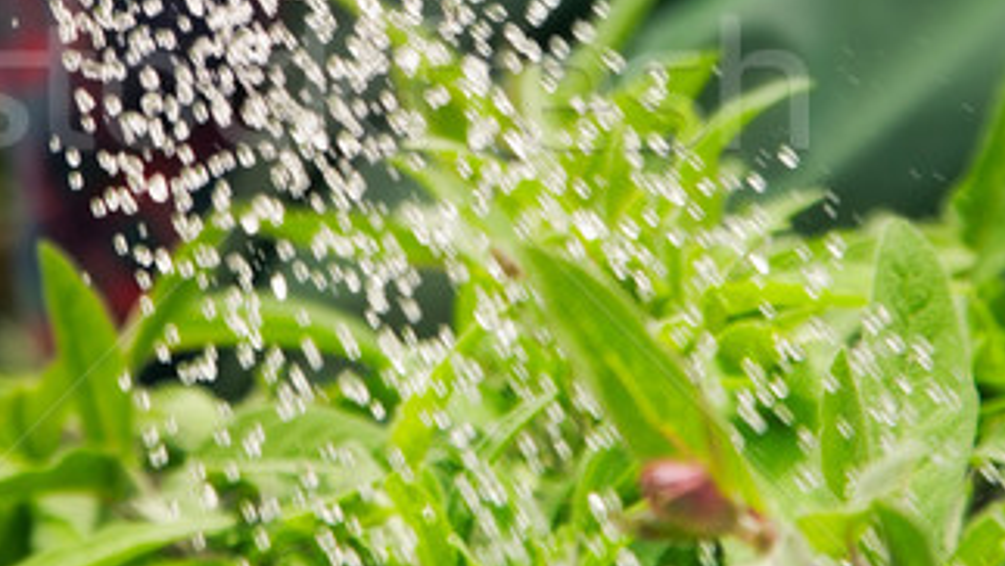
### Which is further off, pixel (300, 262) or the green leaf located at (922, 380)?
pixel (300, 262)

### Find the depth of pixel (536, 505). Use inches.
26.8 inches

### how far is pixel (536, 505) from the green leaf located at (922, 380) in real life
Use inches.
3.8 inches

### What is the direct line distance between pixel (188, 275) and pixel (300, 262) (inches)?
1.4 inches

